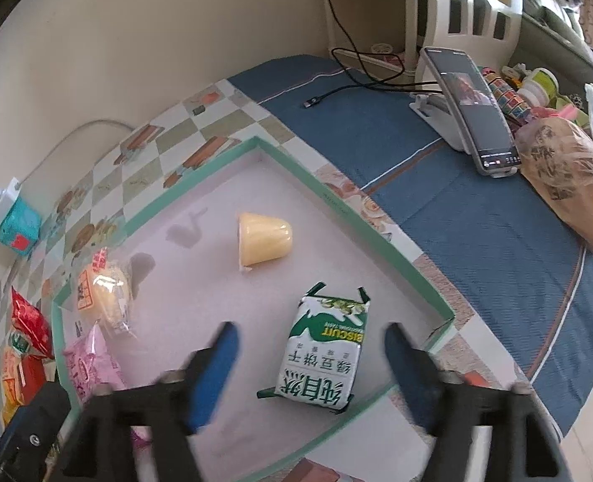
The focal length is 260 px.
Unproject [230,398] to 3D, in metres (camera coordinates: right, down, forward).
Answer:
(-0.046, 0.105, 0.146)

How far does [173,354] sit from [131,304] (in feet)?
0.229

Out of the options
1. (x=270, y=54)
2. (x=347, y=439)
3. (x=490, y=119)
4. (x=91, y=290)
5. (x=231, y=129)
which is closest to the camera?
(x=347, y=439)

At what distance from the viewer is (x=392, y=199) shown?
211 mm

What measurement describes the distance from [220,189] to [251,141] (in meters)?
0.056

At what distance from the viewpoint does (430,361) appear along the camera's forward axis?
2.91 inches

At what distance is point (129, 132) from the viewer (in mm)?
387

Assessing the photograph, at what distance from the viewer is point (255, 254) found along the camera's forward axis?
17.1cm

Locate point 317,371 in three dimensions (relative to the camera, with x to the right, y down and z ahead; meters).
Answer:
(0.011, 0.070, 0.126)

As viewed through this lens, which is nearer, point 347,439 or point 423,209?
point 347,439

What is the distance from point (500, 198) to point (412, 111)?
161mm

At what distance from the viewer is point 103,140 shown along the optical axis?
1.174 ft

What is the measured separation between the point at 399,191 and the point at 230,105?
28.6 cm

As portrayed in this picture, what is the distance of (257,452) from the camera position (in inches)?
4.87

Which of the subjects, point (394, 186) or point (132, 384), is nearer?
point (132, 384)

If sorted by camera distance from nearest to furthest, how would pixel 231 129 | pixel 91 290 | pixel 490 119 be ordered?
pixel 91 290 → pixel 490 119 → pixel 231 129

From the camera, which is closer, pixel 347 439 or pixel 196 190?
pixel 347 439

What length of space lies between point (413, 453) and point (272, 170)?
0.860ft

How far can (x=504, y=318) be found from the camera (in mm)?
140

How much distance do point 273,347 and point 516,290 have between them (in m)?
0.196

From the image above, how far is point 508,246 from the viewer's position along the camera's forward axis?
0.169 m

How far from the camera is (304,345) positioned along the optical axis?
133mm

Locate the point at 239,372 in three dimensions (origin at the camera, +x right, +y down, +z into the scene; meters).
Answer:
(-0.040, 0.088, 0.155)
